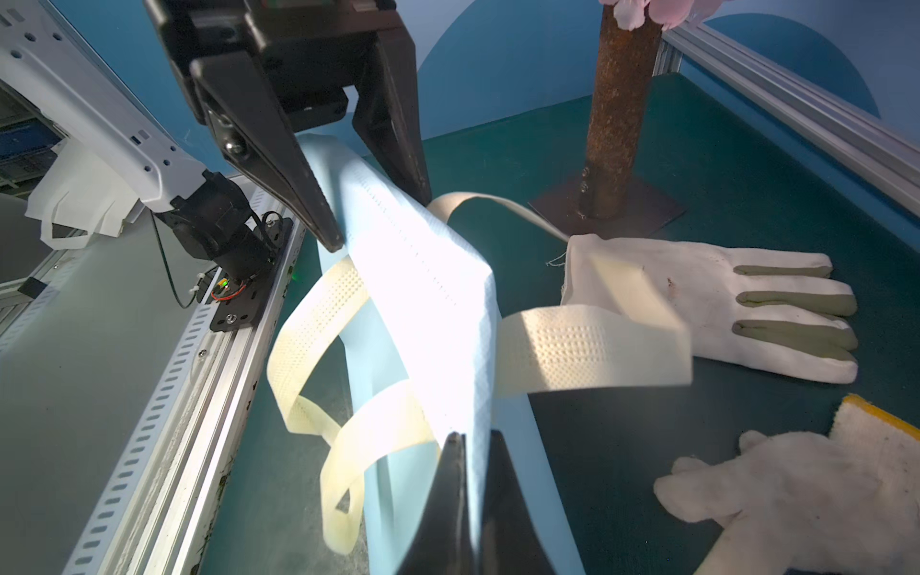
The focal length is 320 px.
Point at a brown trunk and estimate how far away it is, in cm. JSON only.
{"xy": [627, 51], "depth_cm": 28.1}
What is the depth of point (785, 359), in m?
0.285
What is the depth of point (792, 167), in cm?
42.5
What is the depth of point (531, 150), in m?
0.570
